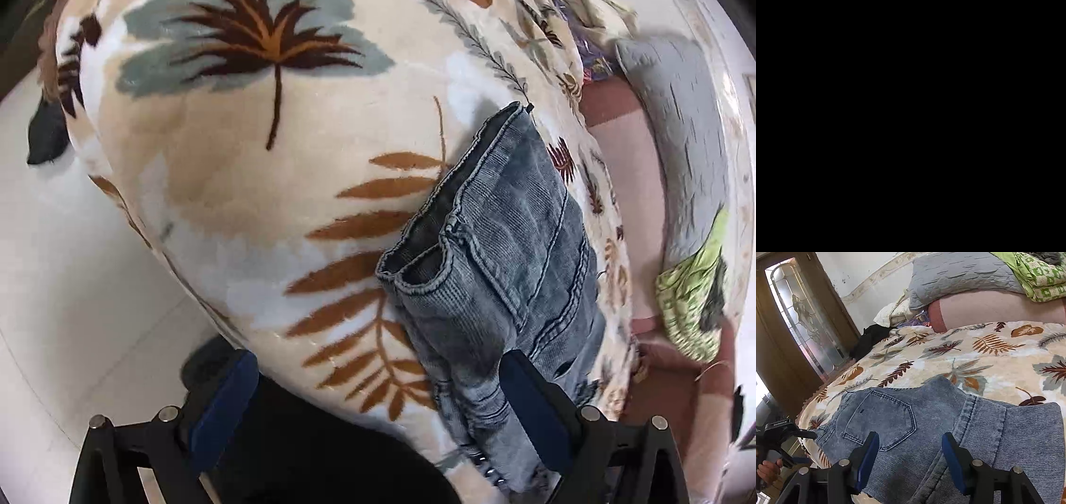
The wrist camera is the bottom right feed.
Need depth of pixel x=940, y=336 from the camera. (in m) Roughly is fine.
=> 0.64 meters
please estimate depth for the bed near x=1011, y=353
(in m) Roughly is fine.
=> 0.31 meters
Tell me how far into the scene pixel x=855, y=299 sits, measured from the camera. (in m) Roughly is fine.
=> 1.24 meters
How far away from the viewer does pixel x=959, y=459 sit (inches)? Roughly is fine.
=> 3 inches
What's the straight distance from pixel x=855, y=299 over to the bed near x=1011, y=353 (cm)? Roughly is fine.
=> 145 centimeters
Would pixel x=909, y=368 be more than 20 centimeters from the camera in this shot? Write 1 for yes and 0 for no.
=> 1
